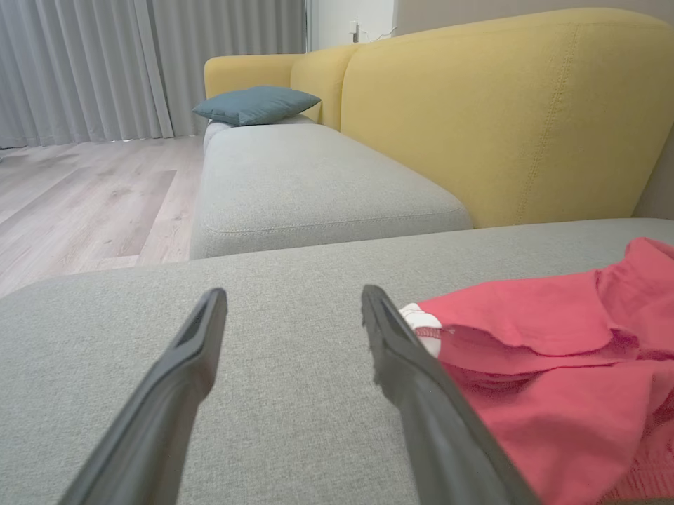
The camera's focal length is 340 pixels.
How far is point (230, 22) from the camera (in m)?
3.146
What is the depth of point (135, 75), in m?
3.191
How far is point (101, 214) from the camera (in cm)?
162.6
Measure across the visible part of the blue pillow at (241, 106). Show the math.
Real size: about 66.8 cm
Edge pixels: (193, 110), (320, 100)
Size in the image = sqrt((320 - 193)^2 + (110 - 100)^2) = 127 px
